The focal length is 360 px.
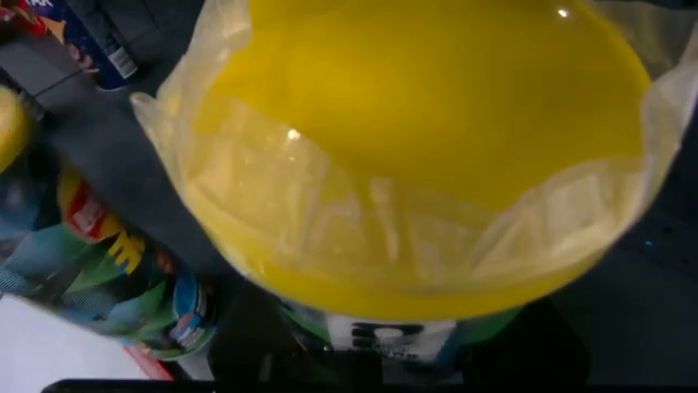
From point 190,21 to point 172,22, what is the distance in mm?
51

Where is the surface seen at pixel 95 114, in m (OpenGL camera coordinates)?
(-0.322, 0.104, -0.455)

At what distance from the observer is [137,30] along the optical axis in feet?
1.83

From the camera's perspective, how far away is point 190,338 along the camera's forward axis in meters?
0.25

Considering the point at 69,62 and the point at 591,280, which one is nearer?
the point at 591,280

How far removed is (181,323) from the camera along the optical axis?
0.24m

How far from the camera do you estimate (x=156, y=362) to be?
0.922ft

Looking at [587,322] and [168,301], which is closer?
[168,301]

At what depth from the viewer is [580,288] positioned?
11.23 inches

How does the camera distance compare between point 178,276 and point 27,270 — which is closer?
point 27,270

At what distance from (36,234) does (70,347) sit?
227mm

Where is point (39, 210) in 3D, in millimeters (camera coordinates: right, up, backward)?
(-122, -6, -141)

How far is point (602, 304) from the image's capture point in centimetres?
27.8

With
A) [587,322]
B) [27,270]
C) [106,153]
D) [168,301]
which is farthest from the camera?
[106,153]

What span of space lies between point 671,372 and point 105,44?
2.070ft

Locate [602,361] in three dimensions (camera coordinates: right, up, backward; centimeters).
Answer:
(18.2, -11.9, -25.3)

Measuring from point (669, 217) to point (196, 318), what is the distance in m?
0.35

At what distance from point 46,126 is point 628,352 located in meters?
0.65

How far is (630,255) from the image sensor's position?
299 millimetres

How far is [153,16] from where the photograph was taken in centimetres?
56.4

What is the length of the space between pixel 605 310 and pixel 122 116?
1.787ft

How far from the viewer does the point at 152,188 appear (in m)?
0.37

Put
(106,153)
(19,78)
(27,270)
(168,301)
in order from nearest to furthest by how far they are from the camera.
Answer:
1. (27,270)
2. (168,301)
3. (106,153)
4. (19,78)
